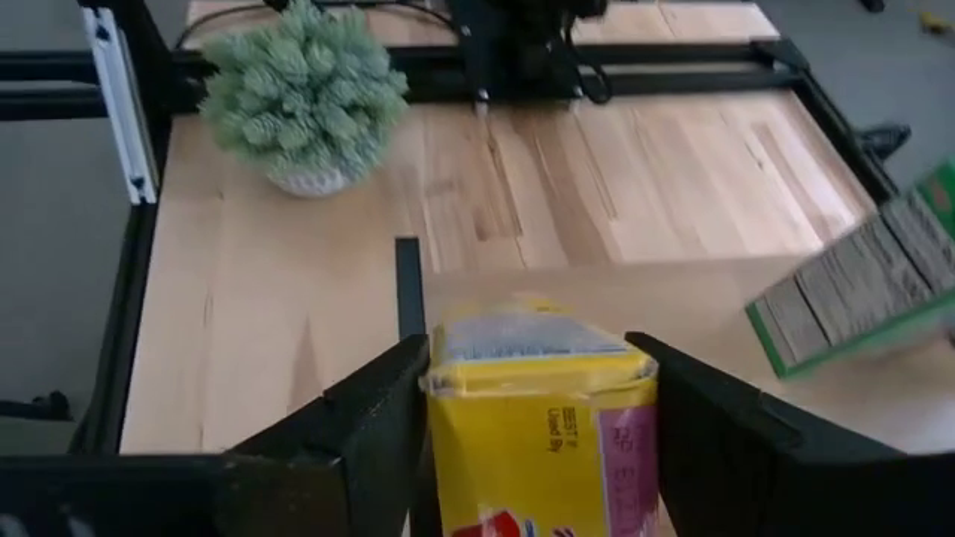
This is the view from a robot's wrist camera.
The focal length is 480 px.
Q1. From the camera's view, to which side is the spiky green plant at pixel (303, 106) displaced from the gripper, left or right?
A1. Left.

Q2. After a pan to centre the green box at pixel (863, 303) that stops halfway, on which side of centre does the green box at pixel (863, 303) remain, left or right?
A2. Right.

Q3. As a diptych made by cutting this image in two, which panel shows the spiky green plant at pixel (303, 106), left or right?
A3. Left.

